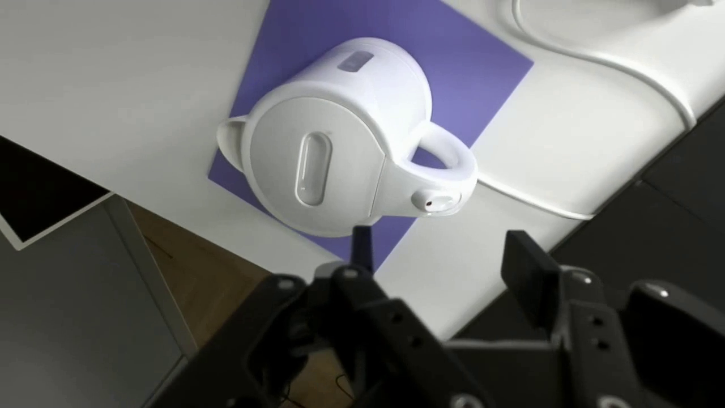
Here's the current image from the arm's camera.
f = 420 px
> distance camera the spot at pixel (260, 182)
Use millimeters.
320 mm
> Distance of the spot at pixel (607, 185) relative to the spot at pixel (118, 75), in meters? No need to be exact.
0.58 m
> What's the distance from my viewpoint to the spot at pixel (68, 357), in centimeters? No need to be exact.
137 cm
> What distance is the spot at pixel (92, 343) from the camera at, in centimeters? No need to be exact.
145 cm
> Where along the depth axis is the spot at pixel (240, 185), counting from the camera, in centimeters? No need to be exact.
55 cm
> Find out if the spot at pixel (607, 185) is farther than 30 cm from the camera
yes
